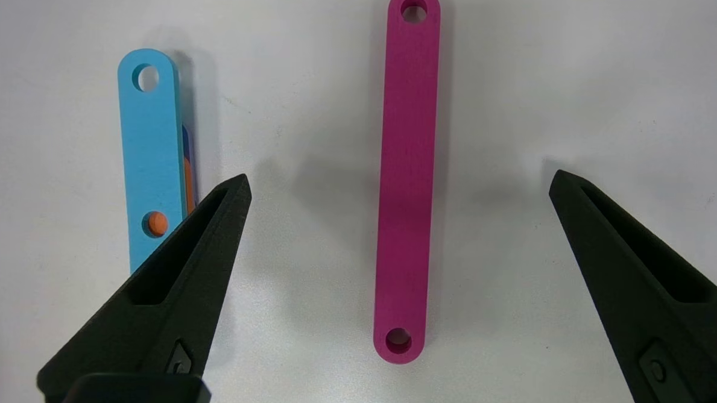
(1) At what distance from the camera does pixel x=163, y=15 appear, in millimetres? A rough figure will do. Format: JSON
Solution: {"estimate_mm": 146}
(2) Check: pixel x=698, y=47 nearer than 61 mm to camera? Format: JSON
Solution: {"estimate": false}
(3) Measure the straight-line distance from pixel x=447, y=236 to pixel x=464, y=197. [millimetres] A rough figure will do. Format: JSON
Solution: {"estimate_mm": 15}
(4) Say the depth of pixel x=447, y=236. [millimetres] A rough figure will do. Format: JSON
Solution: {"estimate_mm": 138}
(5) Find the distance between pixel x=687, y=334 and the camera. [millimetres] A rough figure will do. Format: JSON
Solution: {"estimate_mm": 68}
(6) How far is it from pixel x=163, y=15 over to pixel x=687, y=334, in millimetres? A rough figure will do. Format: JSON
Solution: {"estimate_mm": 178}
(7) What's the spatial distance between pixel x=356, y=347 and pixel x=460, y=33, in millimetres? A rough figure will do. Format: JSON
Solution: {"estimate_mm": 118}
